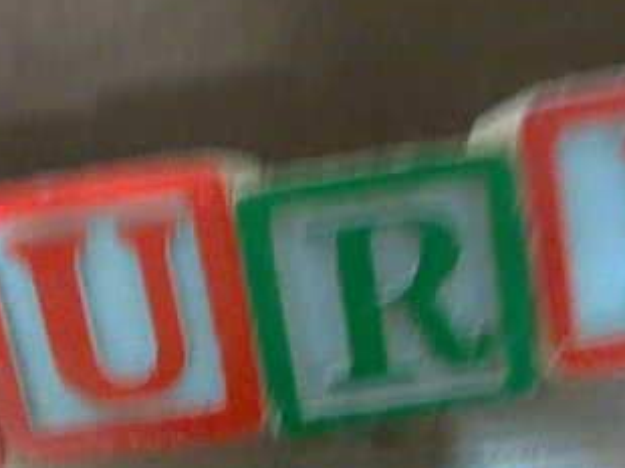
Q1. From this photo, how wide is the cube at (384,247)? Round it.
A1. Around 3 centimeters.

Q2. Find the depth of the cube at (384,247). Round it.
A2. Around 7 centimeters.

